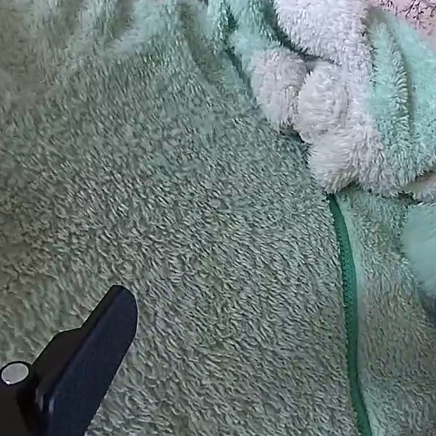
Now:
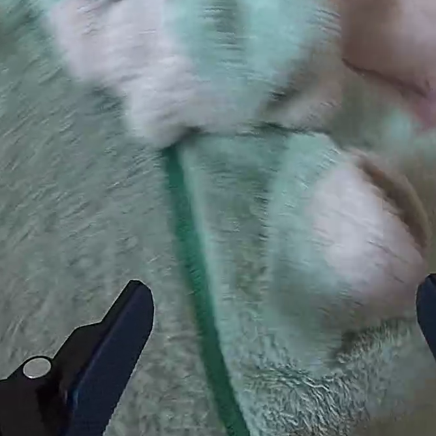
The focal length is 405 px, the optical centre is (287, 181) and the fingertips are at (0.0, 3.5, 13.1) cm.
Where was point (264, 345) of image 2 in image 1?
[389, 356]
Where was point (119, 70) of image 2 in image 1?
[316, 124]
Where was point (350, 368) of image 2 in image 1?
out of view
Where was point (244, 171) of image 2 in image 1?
[380, 225]
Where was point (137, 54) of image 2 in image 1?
[333, 116]
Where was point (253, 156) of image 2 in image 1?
[386, 215]
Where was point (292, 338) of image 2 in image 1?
[407, 353]
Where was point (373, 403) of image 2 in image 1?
out of view
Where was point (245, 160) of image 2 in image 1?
[381, 216]
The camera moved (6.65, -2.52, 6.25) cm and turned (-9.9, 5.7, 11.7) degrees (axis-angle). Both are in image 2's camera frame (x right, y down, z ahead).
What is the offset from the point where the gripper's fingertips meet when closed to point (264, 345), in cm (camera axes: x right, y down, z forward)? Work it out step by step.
In image 1: (389, 356)
Lens distortion: too large to triangulate
Estimated depth ≈ 18.4 cm
Right of the camera ≈ -1.1 cm
Down from the camera ≈ 7.9 cm
From the fingertips = (right, down, depth) − fingertips = (-1.1, 7.9, 18.4) − (0.0, 3.5, 13.1) = (-1.1, 4.4, 5.3) cm
Between the fingers? no
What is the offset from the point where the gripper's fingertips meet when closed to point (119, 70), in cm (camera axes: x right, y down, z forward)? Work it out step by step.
In image 1: (316, 124)
Lens distortion: too large to triangulate
Estimated depth ≈ 19.1 cm
Right of the camera ≈ -8.7 cm
Down from the camera ≈ -5.8 cm
From the fingertips = (right, down, depth) − fingertips = (-8.7, -5.8, 19.1) − (0.0, 3.5, 13.1) = (-8.7, -9.3, 6.0) cm
Between the fingers? no
